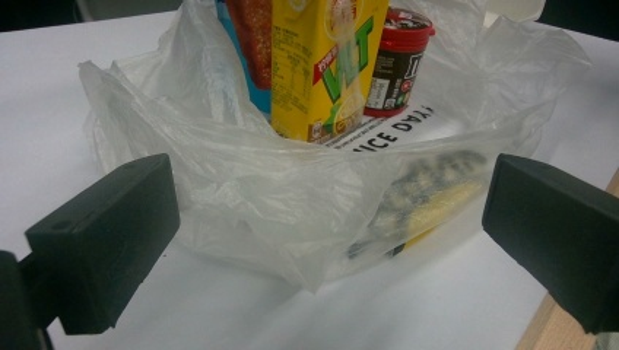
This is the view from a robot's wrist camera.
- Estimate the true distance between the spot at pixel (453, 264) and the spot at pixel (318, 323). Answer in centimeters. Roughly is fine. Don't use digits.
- eight centimetres
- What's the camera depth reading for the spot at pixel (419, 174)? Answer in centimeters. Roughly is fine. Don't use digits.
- nineteen centimetres
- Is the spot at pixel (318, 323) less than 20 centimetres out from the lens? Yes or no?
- yes
